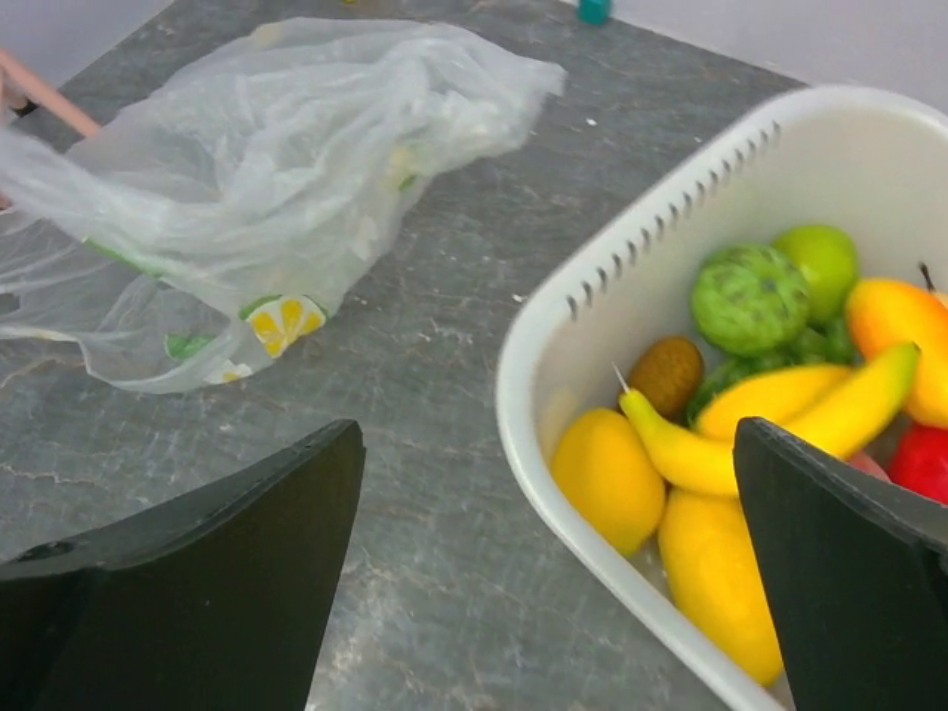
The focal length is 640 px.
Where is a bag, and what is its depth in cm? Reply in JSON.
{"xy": [184, 243], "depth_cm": 29.8}
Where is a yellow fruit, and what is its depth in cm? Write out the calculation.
Position in the image: (606, 477)
Endpoints: (566, 429), (659, 522)
Apparent size = sqrt((659 - 566)**2 + (522 - 429)**2) = 132 px
Physical size ~ 7.5 cm
Distance from the camera = focal length * physical size / apparent size = 640 * 7.5 / 132 = 36.4 cm
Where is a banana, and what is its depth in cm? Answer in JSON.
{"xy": [768, 396], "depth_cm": 36.4}
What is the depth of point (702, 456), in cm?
34.2
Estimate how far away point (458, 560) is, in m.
0.40
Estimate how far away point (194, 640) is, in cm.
8.0
